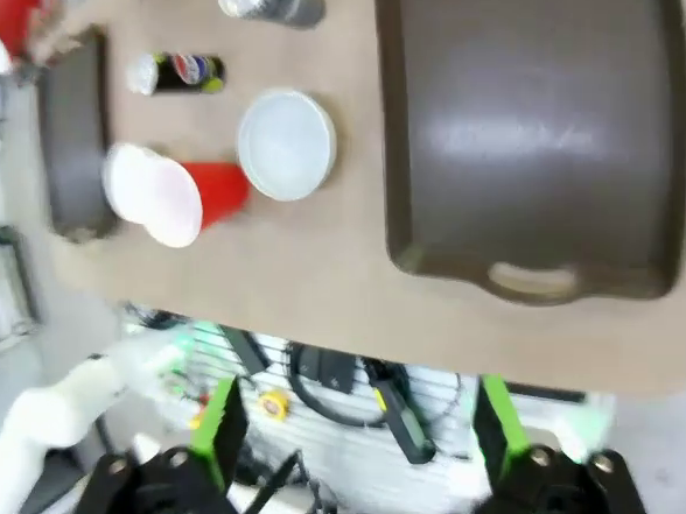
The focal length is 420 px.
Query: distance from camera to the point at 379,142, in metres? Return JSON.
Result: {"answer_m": 0.419}
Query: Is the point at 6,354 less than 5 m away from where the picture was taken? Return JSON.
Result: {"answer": true}
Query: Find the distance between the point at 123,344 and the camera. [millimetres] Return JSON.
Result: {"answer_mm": 844}
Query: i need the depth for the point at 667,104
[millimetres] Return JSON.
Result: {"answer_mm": 275}
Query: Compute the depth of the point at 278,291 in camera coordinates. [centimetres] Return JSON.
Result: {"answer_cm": 54.2}
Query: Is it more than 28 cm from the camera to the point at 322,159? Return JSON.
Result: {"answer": true}
